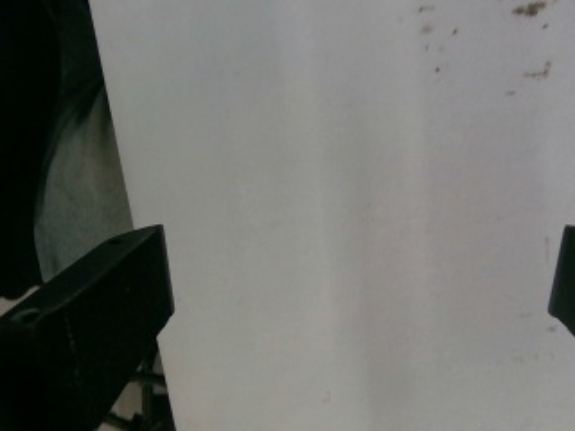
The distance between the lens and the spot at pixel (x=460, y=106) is 0.204 m.
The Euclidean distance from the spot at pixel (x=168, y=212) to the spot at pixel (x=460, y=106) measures 0.177 m.
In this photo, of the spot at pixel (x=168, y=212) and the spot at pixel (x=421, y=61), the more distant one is the spot at pixel (x=168, y=212).
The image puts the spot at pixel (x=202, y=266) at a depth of 0.238 m.
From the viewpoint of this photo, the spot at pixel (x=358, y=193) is 0.219 m away.
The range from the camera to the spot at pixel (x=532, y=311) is 0.212 m.
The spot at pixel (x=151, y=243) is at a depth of 0.090 m.
